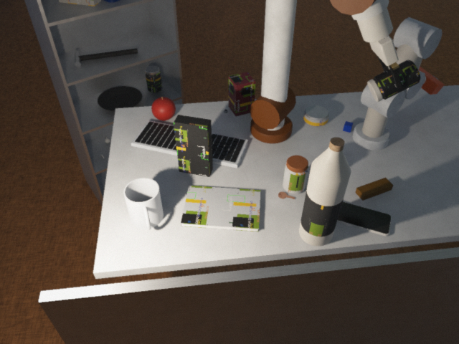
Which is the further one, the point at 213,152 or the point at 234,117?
the point at 234,117

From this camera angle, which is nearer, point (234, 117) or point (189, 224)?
point (189, 224)

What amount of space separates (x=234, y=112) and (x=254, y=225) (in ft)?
1.668

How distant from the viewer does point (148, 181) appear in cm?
108.6

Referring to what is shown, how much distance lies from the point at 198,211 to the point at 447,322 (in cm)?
65.5

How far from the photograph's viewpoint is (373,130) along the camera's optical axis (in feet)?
4.248

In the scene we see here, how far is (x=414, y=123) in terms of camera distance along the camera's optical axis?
4.671ft

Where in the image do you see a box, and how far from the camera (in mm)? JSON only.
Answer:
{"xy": [193, 145], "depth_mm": 1157}

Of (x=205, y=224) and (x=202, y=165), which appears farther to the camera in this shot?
(x=202, y=165)

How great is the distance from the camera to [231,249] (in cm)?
104.2

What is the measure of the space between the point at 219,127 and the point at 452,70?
2955mm

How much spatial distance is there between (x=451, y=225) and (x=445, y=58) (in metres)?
3.114

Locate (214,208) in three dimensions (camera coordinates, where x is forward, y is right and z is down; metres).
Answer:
(1.124, -0.040, 0.101)

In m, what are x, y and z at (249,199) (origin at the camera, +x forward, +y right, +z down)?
(1.149, 0.057, 0.077)

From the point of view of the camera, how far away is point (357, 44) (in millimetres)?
3861

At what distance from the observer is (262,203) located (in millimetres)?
1157

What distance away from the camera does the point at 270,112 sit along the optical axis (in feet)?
4.156

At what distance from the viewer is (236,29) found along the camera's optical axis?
4.088m
